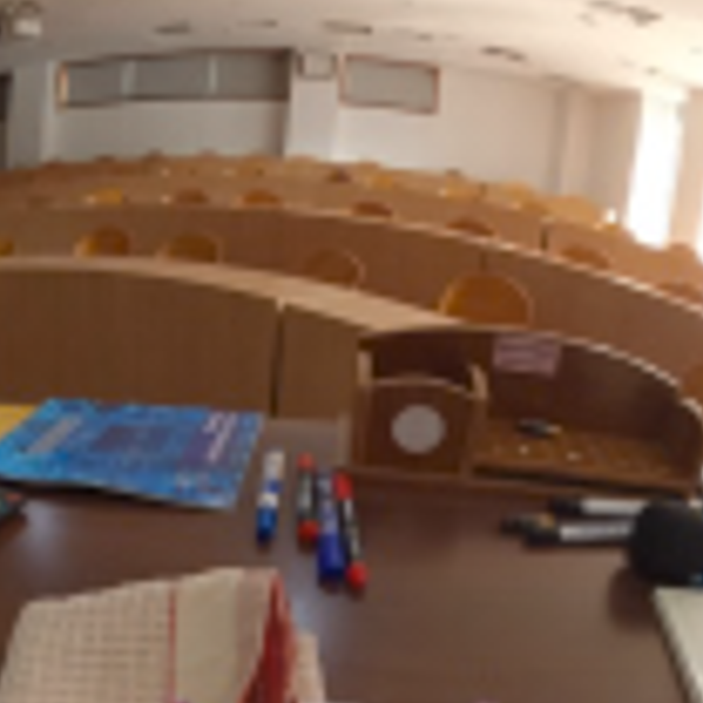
- Find how much deeper the spot at pixel <598, 125> is than the dark brown table @ <429, 652> in this image. Use meters. Reply in plain English.
- The range offset of the spot at pixel <598, 125> beyond the dark brown table @ <429, 652> is 6.20 metres.
- Find how much deeper the spot at pixel <456, 98> is than the spot at pixel <564, 476> in this image. Use meters. Reply in plain English.
- The range offset of the spot at pixel <456, 98> beyond the spot at pixel <564, 476> is 6.13 metres.
- Find how much deeper the spot at pixel <550, 145> is than the spot at pixel <23, 415> in this image. Use meters. Reply in plain English.
- The range offset of the spot at pixel <550, 145> beyond the spot at pixel <23, 415> is 6.22 metres.
- Find how much deeper the spot at pixel <550, 104> is than the spot at pixel <37, 260> in this image. Use meters. Reply in plain English.
- The range offset of the spot at pixel <550, 104> beyond the spot at pixel <37, 260> is 4.11 metres.
- In three-dimensional space, how far apart are the dark brown table @ <429, 652> and the spot at pixel <550, 145>, in meters? Reply in plain English.
- The real-world distance between the dark brown table @ <429, 652> and the spot at pixel <550, 145> is approximately 7.51 metres.
